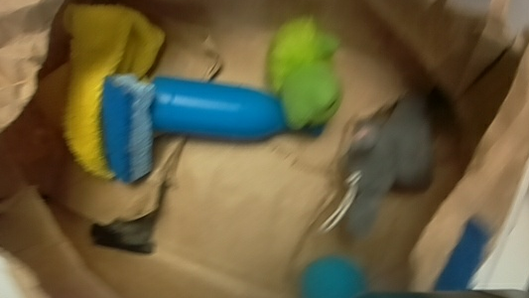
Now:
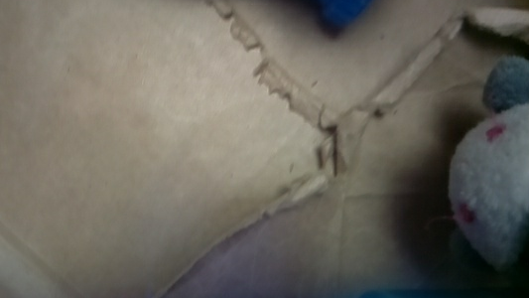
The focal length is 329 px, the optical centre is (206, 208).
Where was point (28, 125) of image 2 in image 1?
[211, 218]
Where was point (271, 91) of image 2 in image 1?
[300, 169]
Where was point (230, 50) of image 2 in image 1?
[279, 160]
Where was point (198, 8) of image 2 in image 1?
[261, 150]
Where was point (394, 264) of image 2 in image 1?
[377, 213]
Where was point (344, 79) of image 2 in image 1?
[325, 153]
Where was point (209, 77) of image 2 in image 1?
[275, 173]
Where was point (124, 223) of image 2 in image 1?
[264, 241]
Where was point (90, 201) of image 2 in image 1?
[247, 237]
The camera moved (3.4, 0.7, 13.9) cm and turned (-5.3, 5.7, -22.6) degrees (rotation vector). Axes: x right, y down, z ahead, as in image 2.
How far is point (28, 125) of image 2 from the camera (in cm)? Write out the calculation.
Same point in image 1: (211, 218)
Lens distortion: too large to triangulate
Depth by eye ~ 9.3 cm
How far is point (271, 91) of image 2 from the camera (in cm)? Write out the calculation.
Same point in image 1: (300, 169)
Lens distortion: small
Corrected for the turn = (300, 169) rotated by (5.3, -5.7, 22.6) degrees = (280, 172)
Disparity in y = 172 - 91 = 81 px
Pixels from centre = 172 - 208 = -36 px
Depth = (focal length * move down - pixels from centre * move ahead) / disparity = (329 * 0.7 - (-36) * 13.9) / 81 = (230.3 - (-500.4)) / 81 = 730.7 / 81 = 9.0 cm
